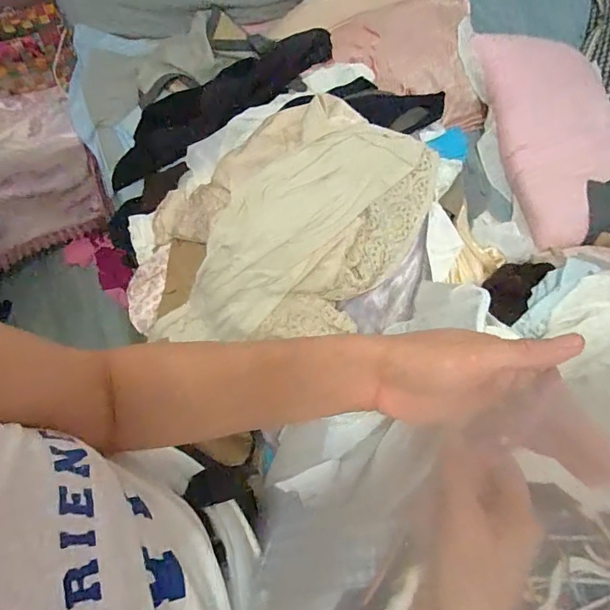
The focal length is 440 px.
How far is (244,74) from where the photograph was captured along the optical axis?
3.674 feet

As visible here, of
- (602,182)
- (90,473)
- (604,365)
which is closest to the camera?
(90,473)

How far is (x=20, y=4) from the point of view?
3.468ft

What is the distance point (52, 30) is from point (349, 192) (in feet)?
3.383

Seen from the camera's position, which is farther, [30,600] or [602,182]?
[602,182]

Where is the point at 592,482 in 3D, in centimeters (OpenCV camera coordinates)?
(47.2, 28.8, 78.7)

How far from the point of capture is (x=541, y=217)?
3.600 ft

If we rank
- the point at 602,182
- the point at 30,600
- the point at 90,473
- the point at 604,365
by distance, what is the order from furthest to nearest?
1. the point at 602,182
2. the point at 604,365
3. the point at 90,473
4. the point at 30,600

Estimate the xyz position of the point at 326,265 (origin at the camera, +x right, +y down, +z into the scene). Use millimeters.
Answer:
(36, -71, 762)

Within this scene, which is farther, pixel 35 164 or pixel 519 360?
pixel 35 164

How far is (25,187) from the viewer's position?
45.77 inches

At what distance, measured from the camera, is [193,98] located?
1.102 meters

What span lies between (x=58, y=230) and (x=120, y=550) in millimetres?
1424

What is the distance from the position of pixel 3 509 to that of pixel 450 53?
1.342 meters

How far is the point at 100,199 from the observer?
1334 mm

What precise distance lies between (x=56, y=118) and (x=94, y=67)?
0.173 meters

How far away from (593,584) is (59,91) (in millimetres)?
1569

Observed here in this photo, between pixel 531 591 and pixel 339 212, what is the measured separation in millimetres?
674

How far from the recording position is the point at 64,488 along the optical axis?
0.232 metres

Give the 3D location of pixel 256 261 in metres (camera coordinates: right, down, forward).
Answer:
(-0.087, -0.080, 0.772)

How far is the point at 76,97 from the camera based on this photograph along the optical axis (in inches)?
44.01

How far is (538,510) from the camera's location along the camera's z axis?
0.797 m
